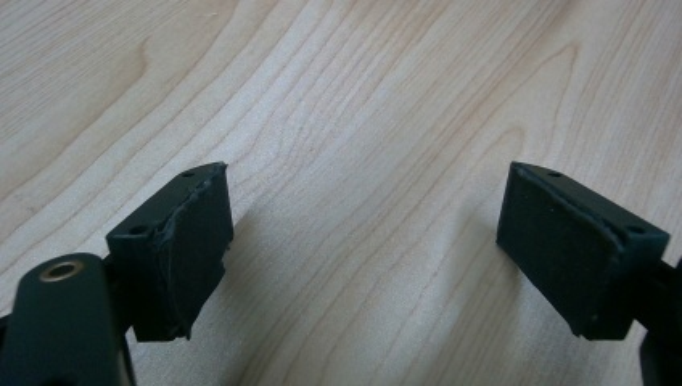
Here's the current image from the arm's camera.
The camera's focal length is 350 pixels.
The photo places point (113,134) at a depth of 0.115 m.
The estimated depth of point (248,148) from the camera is 0.113 m.
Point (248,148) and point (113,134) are 0.046 m apart.
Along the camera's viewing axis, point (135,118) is 0.117 m out.
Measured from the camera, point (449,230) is 0.101 m away.
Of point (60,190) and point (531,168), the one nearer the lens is point (531,168).
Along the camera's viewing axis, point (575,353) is 0.087 m out.
